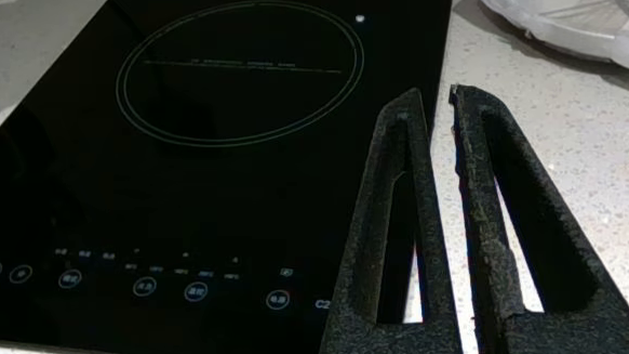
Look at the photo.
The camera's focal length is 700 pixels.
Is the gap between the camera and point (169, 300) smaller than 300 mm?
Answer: No
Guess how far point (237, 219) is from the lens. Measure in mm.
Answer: Somewhere near 417 mm.
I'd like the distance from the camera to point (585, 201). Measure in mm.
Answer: 400 mm.
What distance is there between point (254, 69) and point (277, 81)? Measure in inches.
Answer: About 1 in, straight-line.
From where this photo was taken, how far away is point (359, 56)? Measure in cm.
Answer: Looks like 52 cm.
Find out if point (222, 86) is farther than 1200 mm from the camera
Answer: No
